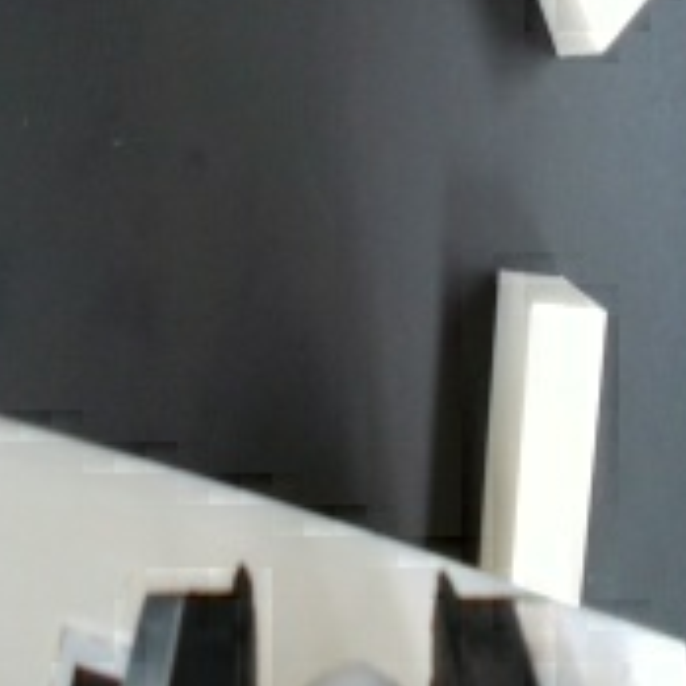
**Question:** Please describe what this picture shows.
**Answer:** The picture shows a white rectangular block on a dark surface, with part of another white object at the top edge, a pale surface across the bottom, and dark gripper fingers at the lower edge.

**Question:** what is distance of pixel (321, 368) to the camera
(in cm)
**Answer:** 20.3 cm

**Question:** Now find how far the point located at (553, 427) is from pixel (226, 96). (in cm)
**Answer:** 11.1 cm

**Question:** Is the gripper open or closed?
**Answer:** The gripper is open.

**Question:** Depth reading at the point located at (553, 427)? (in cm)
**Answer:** 17.8 cm

